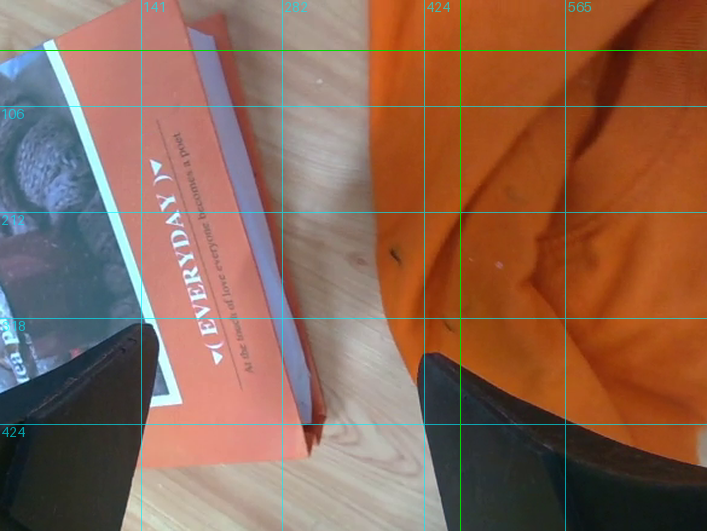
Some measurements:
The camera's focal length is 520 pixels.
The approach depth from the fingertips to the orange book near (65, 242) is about 68 mm.
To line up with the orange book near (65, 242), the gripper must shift left.
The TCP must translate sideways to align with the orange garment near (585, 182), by 87 mm right.
